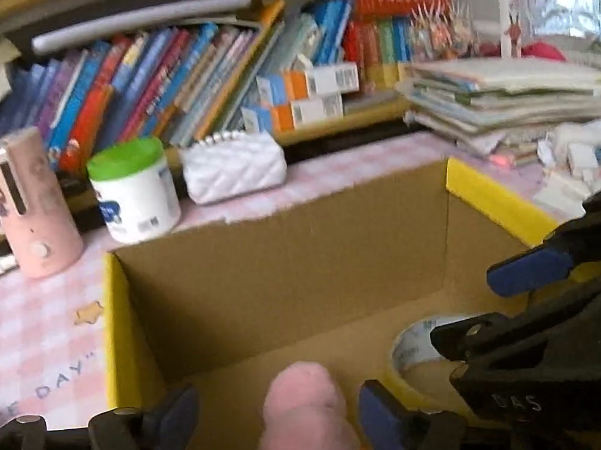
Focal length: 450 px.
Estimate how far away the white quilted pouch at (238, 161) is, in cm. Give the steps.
Physical size ≈ 12.5 cm
Edges: (184, 176), (282, 150)
Size in the image = √((282 − 184)² + (176 − 150)²) = 101 px
Distance = focal length × physical size ÷ size in the image = 450 × 12.5 ÷ 101 = 55.7 cm
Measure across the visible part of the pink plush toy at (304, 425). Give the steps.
Physical size ≈ 4.4 cm
Edges: (262, 435), (345, 417)
Size in the image = √((345 − 262)² + (435 − 417)²) = 85 px
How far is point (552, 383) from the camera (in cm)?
9.5
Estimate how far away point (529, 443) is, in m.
0.079
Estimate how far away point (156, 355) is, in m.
0.300
